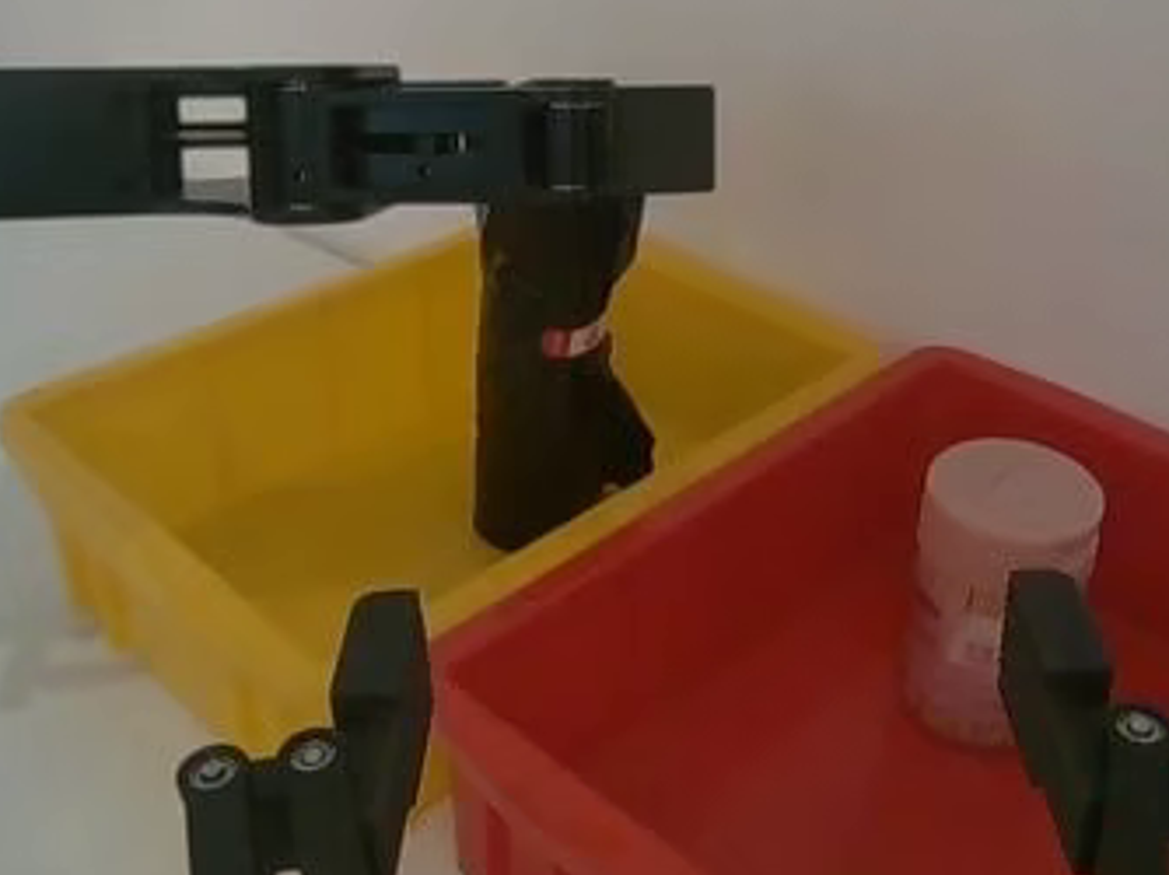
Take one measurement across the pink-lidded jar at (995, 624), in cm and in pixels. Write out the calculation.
True span ≈ 9.0 cm
Edge pixels: (979, 742), (1022, 441)
Span in the image = √((1022 − 979)² + (742 − 441)²) = 304 px
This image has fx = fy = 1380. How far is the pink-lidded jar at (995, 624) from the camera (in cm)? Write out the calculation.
Depth = focal length × true span / span in the image = 1380 × 9.0 / 304 = 40.9 cm
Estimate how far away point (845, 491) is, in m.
0.456
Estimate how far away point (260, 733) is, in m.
0.361
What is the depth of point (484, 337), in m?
0.453
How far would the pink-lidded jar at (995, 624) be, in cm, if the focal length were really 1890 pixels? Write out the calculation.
Depth = focal length × true span / span in the image = 1890 × 9.0 / 304 = 56.0 cm
